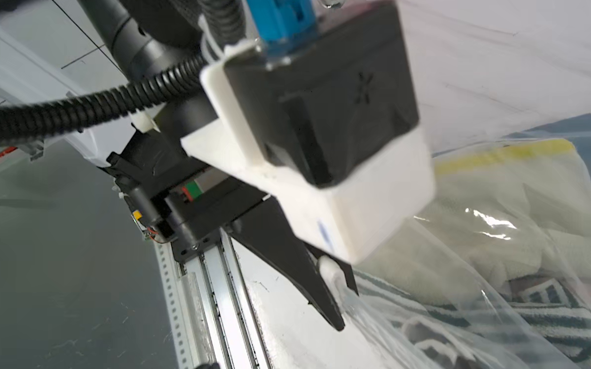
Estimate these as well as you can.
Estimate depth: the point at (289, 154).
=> 0.073 meters.
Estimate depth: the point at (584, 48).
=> 0.476 meters.
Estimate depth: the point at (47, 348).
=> 0.495 meters.
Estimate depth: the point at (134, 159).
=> 0.410 meters.
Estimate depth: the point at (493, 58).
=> 0.516 meters.
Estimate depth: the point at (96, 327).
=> 0.490 meters.
